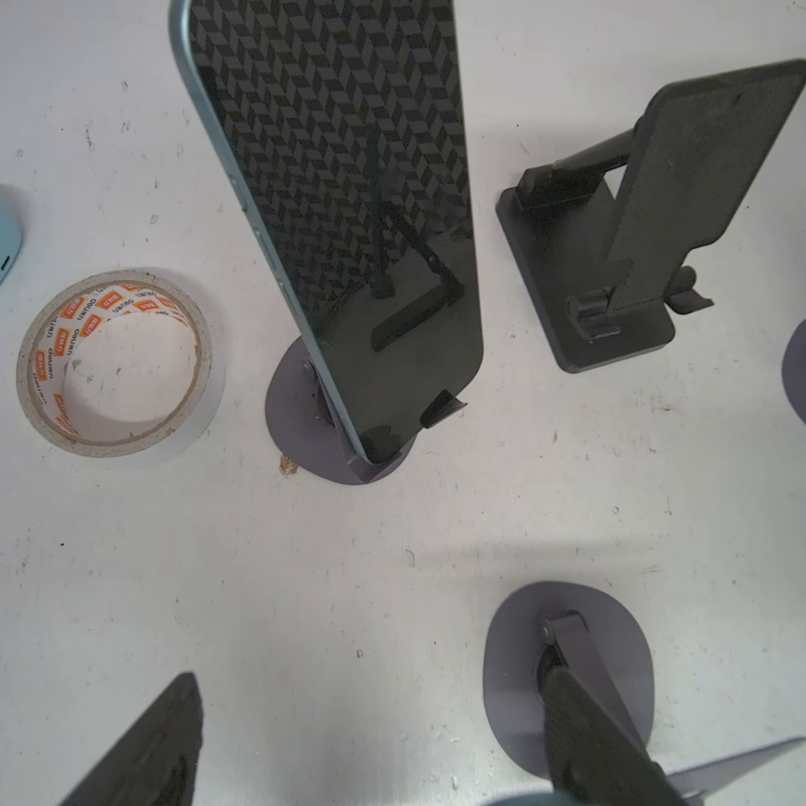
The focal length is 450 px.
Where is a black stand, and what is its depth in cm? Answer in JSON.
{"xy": [306, 429], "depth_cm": 24.1}
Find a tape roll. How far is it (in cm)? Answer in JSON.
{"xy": [82, 317], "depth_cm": 24.1}
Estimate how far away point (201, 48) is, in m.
0.087
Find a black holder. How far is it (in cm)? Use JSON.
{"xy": [678, 160], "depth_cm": 18.5}
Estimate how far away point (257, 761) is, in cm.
20.1
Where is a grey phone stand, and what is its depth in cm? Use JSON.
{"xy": [561, 625], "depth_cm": 21.1}
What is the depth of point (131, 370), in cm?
24.7
